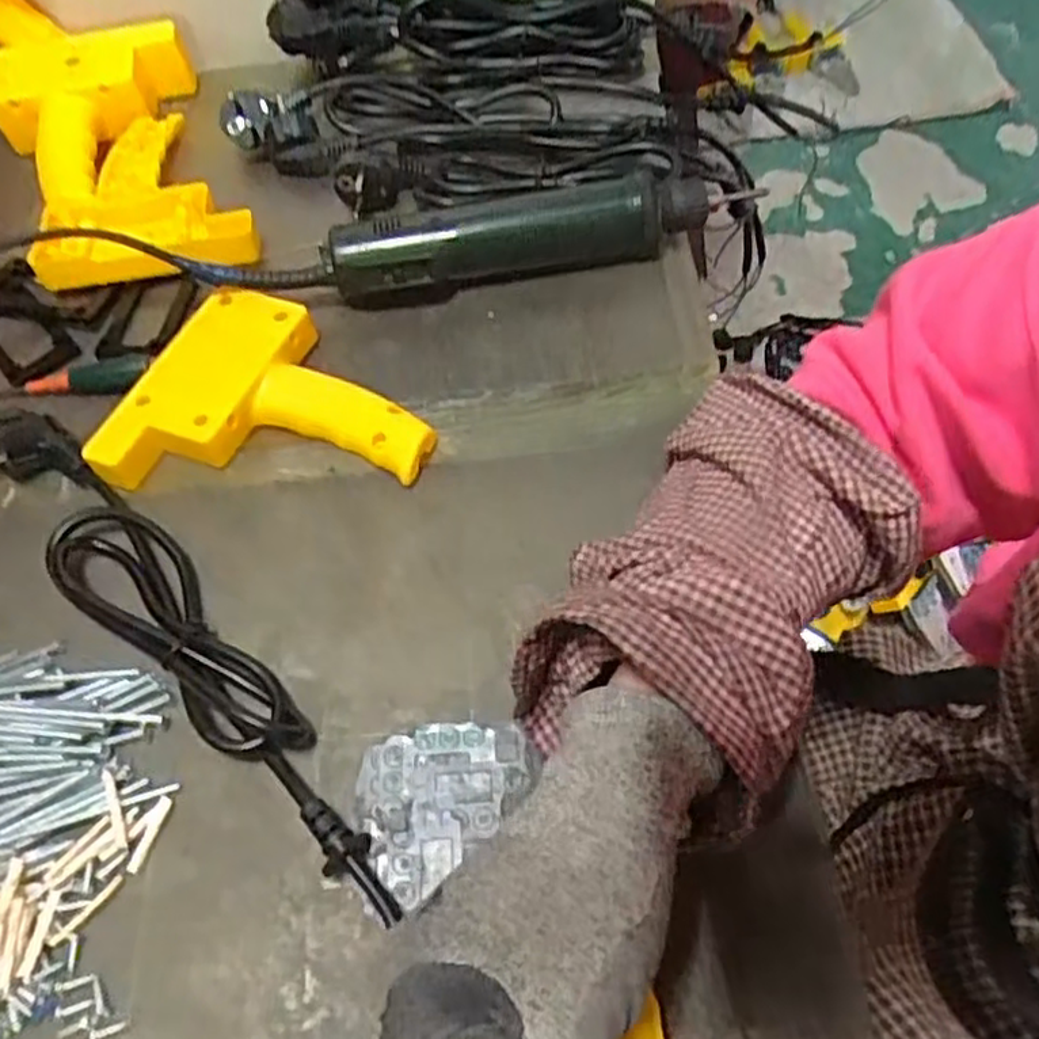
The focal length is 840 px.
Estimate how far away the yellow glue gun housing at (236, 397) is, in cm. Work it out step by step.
Opposite edges: (82, 447), (437, 441)
Real size parallel to the image plane ≈ 18.6 cm
Apparent size = sqrt((437 - 82)^2 + (447 - 441)^2) = 355 px
Distance = focal length * real size / apparent size = 840 * 18.6 / 355 = 44.0 cm
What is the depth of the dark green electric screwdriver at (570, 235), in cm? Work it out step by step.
Opposite edges: (330, 272), (762, 196)
Real size parallel to the image plane ≈ 25.2 cm
Apparent size = sqrt((762 - 330)^2 + (272 - 196)^2) = 439 px
Distance = focal length * real size / apparent size = 840 * 25.2 / 439 = 48.2 cm
